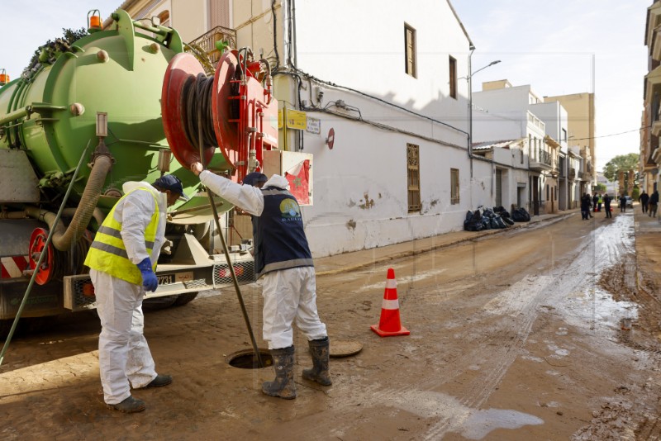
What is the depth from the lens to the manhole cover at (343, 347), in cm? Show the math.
Opposite edges: (329, 349), (362, 349)
Real span across the line of sight ≈ 32.8 cm
Span in pixels = 362 − 329 = 33 px
Focal length ≈ 440 px
Distance from the camera = focal length × real span / span in pixels = 440 × 32.8 / 33 = 437.3 cm
